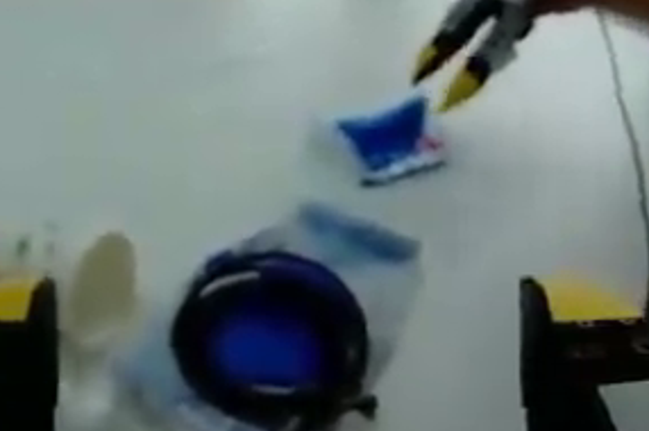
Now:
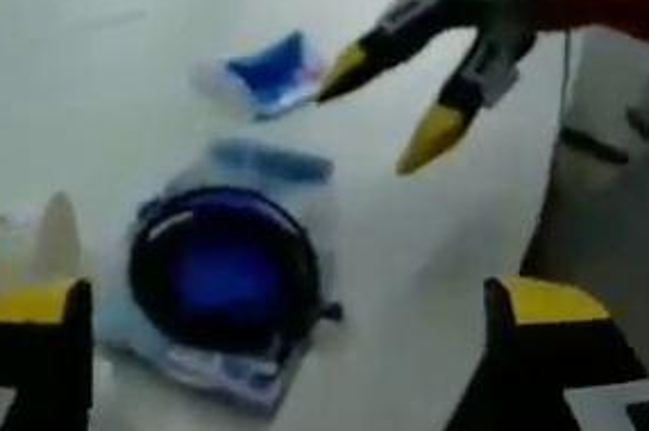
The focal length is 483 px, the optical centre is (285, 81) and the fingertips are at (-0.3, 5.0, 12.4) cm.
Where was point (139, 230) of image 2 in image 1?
[198, 281]
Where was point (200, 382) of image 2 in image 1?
out of view
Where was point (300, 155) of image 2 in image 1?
[386, 232]
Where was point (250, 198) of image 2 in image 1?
[314, 269]
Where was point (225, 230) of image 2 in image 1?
[284, 299]
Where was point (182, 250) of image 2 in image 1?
[233, 311]
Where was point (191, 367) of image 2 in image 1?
[196, 426]
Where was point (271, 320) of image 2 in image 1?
[297, 399]
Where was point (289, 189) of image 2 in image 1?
[363, 267]
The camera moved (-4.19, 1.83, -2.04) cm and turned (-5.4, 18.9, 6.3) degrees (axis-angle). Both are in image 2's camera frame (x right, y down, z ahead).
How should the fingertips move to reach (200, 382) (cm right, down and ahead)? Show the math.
Same point in image 1: out of view, so can't triangulate
Depth ~ 19.8 cm
Right of the camera ~ -4.1 cm
Down from the camera ~ 14.6 cm
Offset = (right, down, depth) - fingertips = (-4.1, 14.6, 19.8) - (-0.3, 5.0, 12.4) = (-3.8, 9.6, 7.4) cm
If I closed now, would that point be between the fingertips? no
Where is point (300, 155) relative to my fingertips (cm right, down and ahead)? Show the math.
Same point in image 1: (386, 232)
Lens distortion: too large to triangulate
Depth ~ 37.4 cm
Right of the camera = (x - centre x) * depth / focal length = (300 - 285) * 37.4 / 483 = 1.2 cm
Down from the camera = (y - centre y) * depth / focal length = (155 - 81) * 37.4 / 483 = 5.7 cm
Offset = (right, down, depth) - fingertips = (1.2, 5.7, 37.4) - (-0.3, 5.0, 12.4) = (1.5, 0.7, 25.0) cm
If I closed now, would that point be between the fingertips? no
